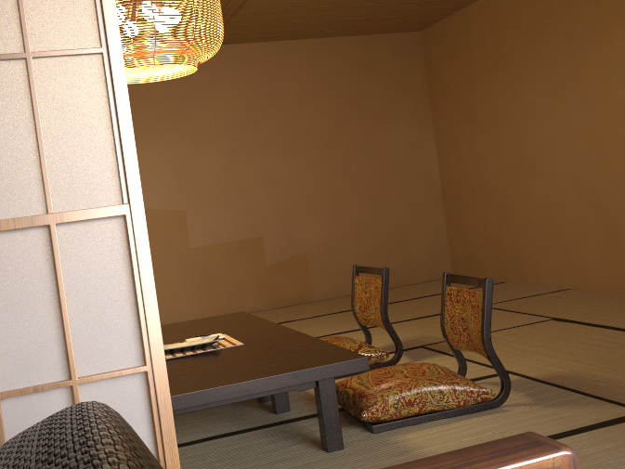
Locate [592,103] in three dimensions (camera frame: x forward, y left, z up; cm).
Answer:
(592, -202, 94)

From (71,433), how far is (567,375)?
11.0ft

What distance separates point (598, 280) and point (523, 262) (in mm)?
984

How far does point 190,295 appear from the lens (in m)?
7.50

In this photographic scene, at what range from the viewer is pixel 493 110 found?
7.18 m

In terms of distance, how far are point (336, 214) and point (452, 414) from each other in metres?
4.64

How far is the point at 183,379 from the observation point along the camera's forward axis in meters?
3.15

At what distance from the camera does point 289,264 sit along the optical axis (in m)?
7.80

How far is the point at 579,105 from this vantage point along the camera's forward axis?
6.07 meters

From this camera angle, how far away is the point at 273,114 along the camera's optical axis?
25.4 feet

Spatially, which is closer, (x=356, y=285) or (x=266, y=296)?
(x=356, y=285)

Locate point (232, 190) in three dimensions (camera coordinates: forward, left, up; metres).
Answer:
(7.63, 0.74, 0.41)

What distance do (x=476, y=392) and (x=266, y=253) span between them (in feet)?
14.7

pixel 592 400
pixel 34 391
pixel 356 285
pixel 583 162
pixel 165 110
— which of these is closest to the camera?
pixel 34 391

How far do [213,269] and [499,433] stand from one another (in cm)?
474

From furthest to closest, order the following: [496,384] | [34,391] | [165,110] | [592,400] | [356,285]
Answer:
1. [165,110]
2. [356,285]
3. [496,384]
4. [592,400]
5. [34,391]

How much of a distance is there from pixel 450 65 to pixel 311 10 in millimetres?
1713

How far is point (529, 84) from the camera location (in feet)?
21.7

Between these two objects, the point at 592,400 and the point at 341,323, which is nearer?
the point at 592,400

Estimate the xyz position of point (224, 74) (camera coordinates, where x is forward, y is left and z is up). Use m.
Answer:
(7.60, 0.82, 1.48)

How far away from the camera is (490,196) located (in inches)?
292

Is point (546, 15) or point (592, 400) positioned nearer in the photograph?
point (592, 400)

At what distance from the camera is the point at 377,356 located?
446 centimetres
